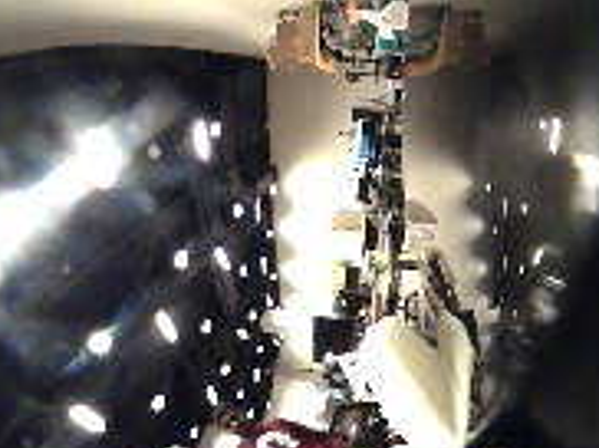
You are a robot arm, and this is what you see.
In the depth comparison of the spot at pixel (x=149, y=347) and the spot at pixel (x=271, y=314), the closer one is the spot at pixel (x=149, y=347).
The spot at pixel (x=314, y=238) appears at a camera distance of 6.49 m.
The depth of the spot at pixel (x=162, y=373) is 3.63 m.
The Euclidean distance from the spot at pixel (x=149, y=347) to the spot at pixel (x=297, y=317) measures 4.56 m.
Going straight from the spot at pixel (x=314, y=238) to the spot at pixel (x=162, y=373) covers 4.51 m.
